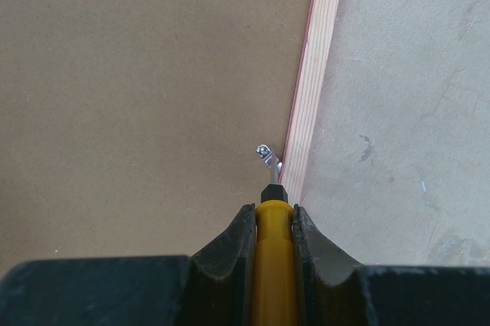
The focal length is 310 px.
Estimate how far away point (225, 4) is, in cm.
17.4
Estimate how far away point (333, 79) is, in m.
0.200
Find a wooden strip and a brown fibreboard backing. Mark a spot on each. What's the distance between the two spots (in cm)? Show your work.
Wooden strip: pixel (310, 88), depth ≈ 18.9 cm
Brown fibreboard backing: pixel (135, 83), depth ≈ 17.6 cm
Gap in the image plane ≈ 10.2 cm
Depth gap = 18.9 - 17.6 = 1.3 cm
Total distance = √(gap in the image plane² + depth gap²) = √(10.2² + 1.3²) = 10.3 cm
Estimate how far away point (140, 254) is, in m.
0.198
